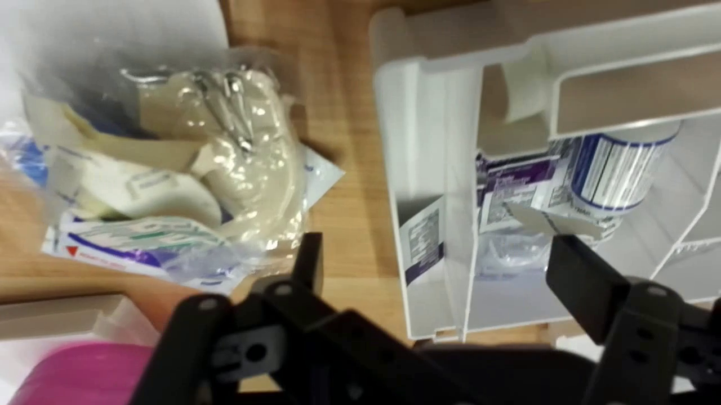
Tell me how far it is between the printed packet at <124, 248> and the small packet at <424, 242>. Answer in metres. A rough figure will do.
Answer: 0.15 metres.
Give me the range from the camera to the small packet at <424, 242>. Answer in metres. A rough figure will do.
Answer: 0.24 metres.
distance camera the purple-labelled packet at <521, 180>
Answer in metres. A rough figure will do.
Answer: 0.20 metres.
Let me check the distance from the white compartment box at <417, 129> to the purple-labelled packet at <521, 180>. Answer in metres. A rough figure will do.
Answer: 0.06 metres.
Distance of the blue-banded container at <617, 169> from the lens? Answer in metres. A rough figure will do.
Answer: 0.17 metres.
